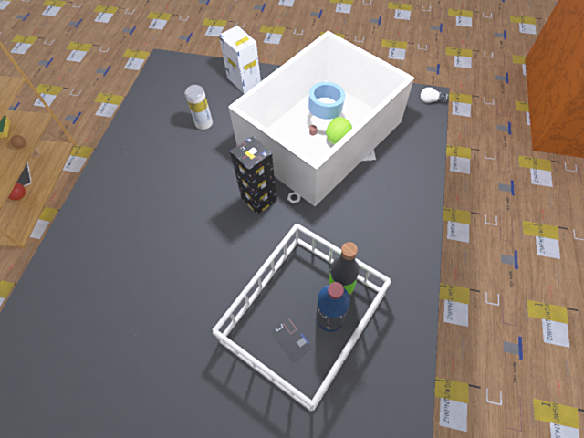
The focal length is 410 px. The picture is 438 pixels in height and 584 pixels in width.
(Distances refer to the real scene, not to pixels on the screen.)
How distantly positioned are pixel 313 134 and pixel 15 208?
1497mm

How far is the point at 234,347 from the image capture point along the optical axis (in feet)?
2.742

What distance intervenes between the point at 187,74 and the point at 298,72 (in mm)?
416

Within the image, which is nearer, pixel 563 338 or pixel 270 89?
pixel 270 89

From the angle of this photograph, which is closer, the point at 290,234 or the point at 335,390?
the point at 335,390

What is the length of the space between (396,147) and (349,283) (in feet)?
1.683

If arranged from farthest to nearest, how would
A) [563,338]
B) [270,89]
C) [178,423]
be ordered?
[563,338] > [270,89] > [178,423]

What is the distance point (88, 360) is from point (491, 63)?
2.395m

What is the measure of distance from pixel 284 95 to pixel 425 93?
1.419 feet

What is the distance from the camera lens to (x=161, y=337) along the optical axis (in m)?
0.938

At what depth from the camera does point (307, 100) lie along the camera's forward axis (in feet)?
4.234

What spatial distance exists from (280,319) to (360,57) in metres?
0.758

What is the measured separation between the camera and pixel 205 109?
1.185m

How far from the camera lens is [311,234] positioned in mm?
959

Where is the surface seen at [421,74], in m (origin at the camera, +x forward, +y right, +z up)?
(2.251, 0.712, 0.797)

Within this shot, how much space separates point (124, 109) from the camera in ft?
4.255

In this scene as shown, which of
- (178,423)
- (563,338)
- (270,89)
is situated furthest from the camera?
(563,338)

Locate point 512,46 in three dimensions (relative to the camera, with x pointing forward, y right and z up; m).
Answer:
(2.347, 1.266, 0.994)

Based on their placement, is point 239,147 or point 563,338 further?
point 563,338

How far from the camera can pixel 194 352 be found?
0.919 metres

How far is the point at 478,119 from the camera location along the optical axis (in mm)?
2078

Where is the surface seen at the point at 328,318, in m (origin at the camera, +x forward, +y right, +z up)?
(0.848, 0.077, -0.207)

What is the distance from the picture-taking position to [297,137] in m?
1.218
